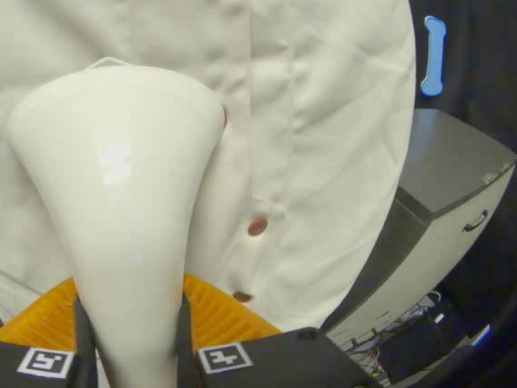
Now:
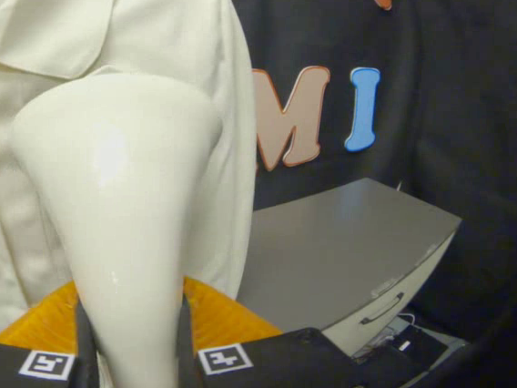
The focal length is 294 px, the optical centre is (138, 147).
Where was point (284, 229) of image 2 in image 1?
hidden
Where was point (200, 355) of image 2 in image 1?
on the gripper
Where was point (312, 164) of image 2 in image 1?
hidden
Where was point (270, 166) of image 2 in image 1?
hidden
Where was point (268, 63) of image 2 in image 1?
out of view
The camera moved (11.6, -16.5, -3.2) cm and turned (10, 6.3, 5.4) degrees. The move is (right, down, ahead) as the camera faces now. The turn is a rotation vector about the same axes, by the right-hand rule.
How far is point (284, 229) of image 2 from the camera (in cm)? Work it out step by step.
In image 1: hidden, so can't triangulate
Depth ≈ 47.6 cm
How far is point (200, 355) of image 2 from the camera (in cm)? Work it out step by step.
In image 1: it moves with the camera, so can't triangulate
Depth ≈ 6.0 cm
